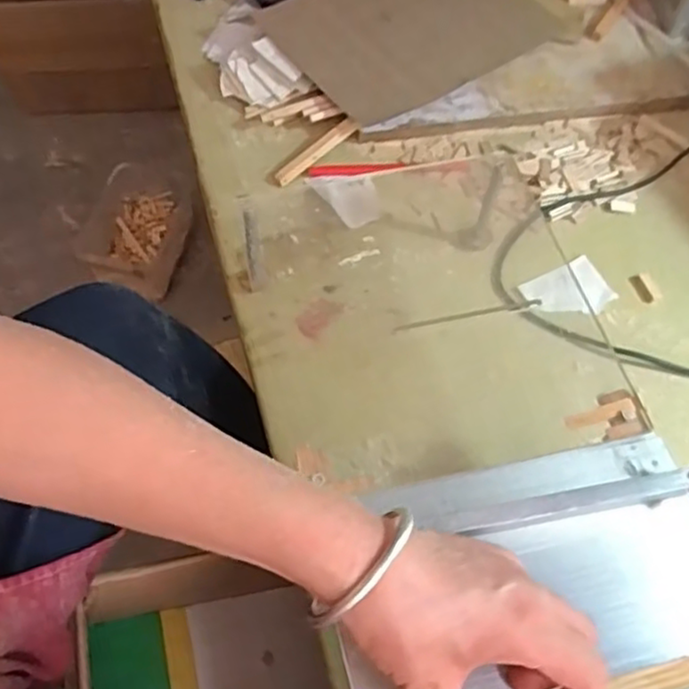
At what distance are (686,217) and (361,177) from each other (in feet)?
1.001

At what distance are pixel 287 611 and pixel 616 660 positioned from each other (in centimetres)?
46.4

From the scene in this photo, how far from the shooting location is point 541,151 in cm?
69.7

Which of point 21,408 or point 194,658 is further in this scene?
point 194,658

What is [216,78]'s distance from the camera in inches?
29.27

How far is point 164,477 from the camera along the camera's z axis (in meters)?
0.290

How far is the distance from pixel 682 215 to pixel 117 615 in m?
0.677

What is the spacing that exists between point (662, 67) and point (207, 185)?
489 millimetres

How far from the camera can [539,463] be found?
43.0 centimetres

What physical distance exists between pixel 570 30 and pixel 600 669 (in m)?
0.677

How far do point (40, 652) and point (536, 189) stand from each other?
1.872ft

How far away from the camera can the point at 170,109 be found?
1.741m

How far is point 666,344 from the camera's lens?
59.4 centimetres

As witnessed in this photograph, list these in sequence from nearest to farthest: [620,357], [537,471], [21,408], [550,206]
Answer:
[21,408] < [537,471] < [620,357] < [550,206]

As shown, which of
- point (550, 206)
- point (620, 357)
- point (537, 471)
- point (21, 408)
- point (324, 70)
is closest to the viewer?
point (21, 408)

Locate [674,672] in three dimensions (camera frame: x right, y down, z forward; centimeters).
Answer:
(17.5, 17.6, 36.3)

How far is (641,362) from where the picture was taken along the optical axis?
578 millimetres

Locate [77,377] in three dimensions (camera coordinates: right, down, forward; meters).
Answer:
(-0.120, 0.015, 0.296)

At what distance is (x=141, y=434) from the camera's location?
294 millimetres

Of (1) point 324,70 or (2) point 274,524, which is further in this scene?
(1) point 324,70

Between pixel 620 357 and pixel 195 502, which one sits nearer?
pixel 195 502

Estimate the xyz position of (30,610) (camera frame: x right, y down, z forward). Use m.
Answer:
(-0.204, 0.173, 0.415)

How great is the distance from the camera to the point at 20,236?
1.535m
